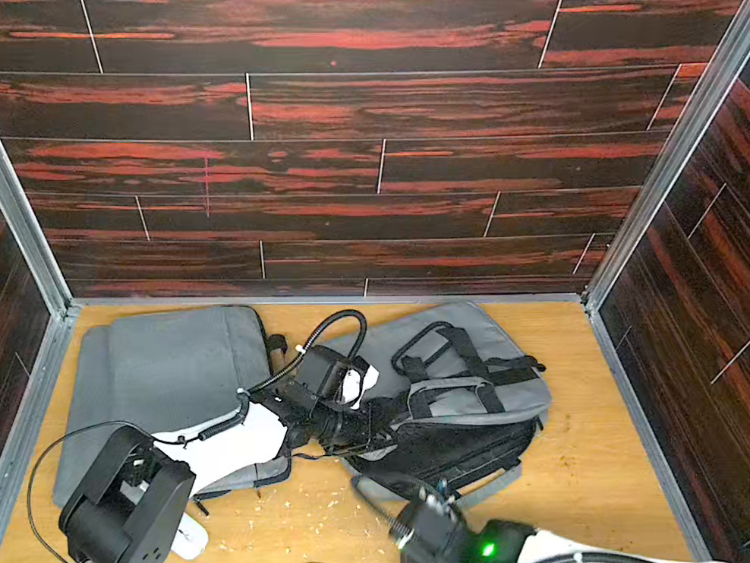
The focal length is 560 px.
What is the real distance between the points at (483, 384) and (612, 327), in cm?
49.4
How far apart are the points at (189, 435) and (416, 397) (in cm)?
45.1
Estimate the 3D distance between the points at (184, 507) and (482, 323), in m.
0.776
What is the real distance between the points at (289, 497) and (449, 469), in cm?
27.4
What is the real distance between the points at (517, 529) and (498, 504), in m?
0.349
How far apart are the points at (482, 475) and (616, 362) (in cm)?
45.5
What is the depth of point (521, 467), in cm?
96.4
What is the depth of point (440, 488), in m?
0.762
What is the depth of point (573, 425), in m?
1.018
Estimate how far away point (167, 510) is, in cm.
48.7
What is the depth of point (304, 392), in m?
0.729
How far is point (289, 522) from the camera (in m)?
0.907
